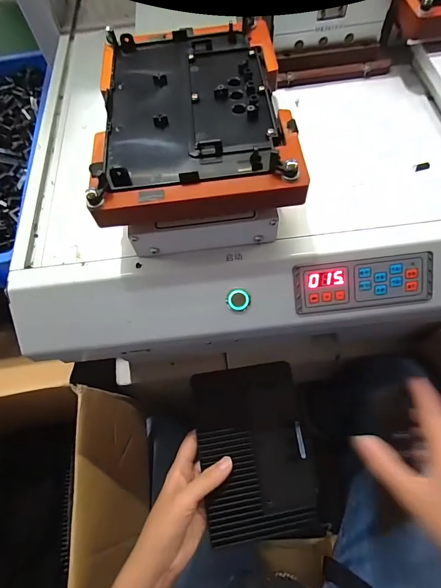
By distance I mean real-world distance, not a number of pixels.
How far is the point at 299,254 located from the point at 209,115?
0.138m

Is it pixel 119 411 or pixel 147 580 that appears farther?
pixel 119 411

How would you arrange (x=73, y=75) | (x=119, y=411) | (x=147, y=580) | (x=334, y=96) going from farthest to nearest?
(x=119, y=411) → (x=73, y=75) → (x=334, y=96) → (x=147, y=580)

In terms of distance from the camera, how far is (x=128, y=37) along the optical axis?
322 millimetres

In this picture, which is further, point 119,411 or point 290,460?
point 119,411

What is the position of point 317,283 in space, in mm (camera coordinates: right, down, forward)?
(83, -9, 293)

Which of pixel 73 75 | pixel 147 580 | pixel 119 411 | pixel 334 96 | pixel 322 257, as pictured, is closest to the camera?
pixel 322 257

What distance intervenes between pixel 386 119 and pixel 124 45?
273 mm

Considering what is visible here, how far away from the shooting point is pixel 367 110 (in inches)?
14.50

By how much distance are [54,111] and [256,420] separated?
1.426 feet

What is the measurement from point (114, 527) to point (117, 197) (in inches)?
16.21

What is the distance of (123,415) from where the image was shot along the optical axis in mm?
544

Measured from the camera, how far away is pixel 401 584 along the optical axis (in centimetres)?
41.7

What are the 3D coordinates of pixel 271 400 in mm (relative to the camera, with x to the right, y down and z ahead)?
(63, 131, 422)

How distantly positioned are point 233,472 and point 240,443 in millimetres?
32

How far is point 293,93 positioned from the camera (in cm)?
38.1

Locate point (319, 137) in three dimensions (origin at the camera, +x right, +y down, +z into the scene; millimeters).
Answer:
(104, -165, 361)

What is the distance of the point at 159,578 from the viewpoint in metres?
0.336

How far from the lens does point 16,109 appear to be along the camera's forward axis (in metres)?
0.539

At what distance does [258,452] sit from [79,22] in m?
0.617

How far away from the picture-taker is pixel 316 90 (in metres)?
0.382

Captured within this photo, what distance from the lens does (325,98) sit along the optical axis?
0.377 metres

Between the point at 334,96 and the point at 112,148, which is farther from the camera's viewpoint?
the point at 334,96
